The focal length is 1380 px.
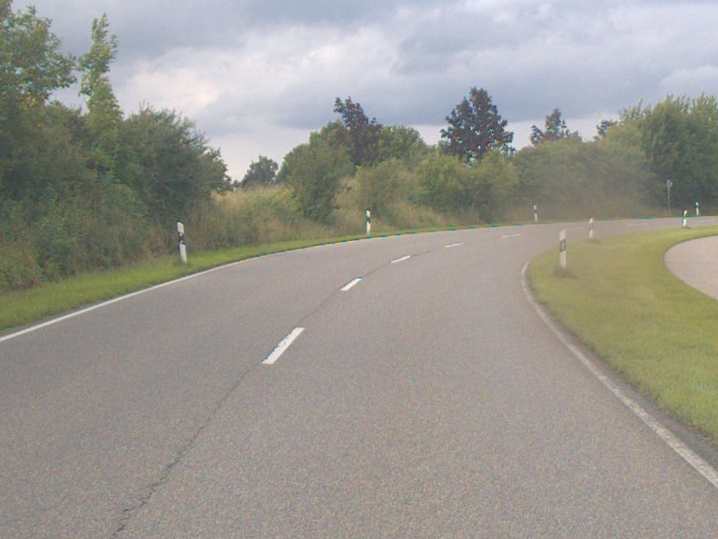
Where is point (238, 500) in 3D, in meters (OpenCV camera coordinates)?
(-0.64, 1.18, 7.52)

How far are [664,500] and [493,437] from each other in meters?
2.23

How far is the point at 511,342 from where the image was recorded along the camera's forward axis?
1644cm

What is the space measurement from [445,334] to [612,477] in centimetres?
921

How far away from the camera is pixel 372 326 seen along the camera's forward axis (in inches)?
722

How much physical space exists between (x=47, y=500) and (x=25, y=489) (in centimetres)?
37

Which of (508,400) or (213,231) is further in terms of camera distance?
(213,231)

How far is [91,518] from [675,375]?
7.22 metres

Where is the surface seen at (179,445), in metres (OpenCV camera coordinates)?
(-1.17, 1.09, 9.19)

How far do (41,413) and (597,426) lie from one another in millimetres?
4193

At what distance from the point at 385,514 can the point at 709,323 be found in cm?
1422

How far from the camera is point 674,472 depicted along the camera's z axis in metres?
8.12

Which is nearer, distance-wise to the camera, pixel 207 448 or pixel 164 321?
pixel 207 448

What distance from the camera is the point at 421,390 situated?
475 inches

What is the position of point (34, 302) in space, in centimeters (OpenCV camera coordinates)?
(-500, 48, 2166)

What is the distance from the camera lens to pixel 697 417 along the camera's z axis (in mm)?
10223

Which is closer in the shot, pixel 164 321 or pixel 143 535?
pixel 143 535

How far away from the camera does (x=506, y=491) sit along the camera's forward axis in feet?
25.4

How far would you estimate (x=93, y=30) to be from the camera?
39.1 metres

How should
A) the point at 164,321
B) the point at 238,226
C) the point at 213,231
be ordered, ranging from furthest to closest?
the point at 238,226
the point at 213,231
the point at 164,321

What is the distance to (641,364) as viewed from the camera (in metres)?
13.2

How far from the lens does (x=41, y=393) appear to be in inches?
464

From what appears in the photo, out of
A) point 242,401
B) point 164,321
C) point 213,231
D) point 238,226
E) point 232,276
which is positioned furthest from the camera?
point 238,226
